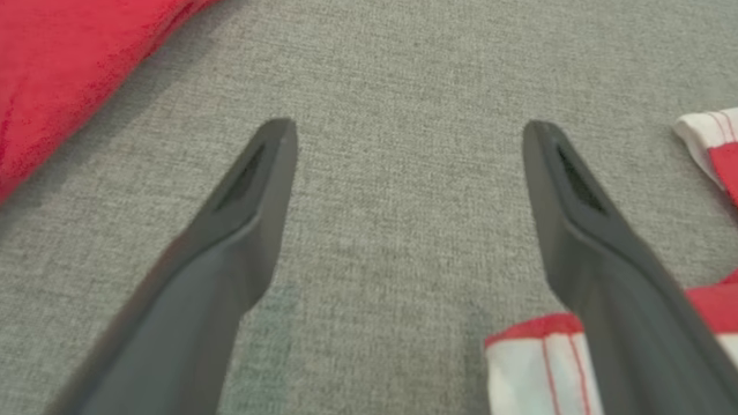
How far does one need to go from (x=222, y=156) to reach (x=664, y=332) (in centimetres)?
12.0

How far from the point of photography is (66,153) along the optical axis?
149 mm

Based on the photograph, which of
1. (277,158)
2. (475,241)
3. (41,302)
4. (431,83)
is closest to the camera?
(277,158)

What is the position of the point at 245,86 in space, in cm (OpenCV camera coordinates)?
(-3.7, -3.7, 17.0)

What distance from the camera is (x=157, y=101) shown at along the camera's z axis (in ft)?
0.532

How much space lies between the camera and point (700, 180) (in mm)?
179

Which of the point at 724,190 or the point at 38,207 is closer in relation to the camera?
the point at 38,207

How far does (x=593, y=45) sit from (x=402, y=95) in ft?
0.287

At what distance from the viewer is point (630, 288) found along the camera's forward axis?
73mm

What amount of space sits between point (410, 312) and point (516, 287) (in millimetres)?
30

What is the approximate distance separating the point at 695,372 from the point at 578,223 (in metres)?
0.024

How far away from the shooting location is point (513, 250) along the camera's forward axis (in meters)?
0.155

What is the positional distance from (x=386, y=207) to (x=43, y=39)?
0.096 meters

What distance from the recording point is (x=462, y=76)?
18.7cm

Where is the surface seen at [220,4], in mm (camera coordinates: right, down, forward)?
(-51, -70, 187)

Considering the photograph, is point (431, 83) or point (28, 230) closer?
point (28, 230)

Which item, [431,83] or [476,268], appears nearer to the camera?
[476,268]

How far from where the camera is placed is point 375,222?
153mm

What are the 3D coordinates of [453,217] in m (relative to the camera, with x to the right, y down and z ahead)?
(0.024, 0.003, 0.158)

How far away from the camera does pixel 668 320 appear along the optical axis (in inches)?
2.71

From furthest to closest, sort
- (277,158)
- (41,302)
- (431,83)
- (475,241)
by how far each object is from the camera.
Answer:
(431,83) → (475,241) → (41,302) → (277,158)

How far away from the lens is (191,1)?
157mm

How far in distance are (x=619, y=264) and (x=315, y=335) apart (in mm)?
79
